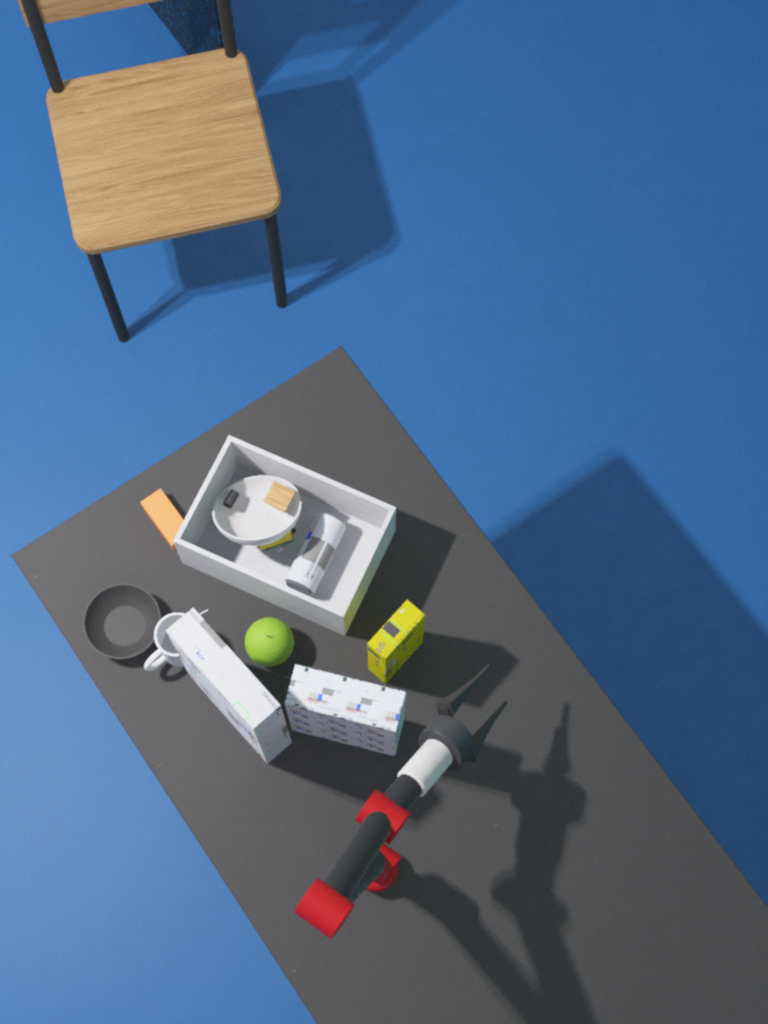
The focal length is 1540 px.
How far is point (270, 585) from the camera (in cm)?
245.1
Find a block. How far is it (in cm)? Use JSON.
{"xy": [163, 515], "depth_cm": 257.9}
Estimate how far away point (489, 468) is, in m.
3.523
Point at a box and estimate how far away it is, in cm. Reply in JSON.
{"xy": [230, 685], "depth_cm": 221.9}
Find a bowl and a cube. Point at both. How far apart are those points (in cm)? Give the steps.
Bowl: pixel (121, 621), depth: about 254.4 cm
Cube: pixel (279, 496), depth: about 249.5 cm
Offset in the image plane: about 33.4 cm
Depth offset = 254.4 - 249.5 = 4.9 cm
Total distance = sqrt(offset in the image plane^2 + depth offset^2) = sqrt(33.4^2 + 4.9^2) = 33.8 cm
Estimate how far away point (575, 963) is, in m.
2.373
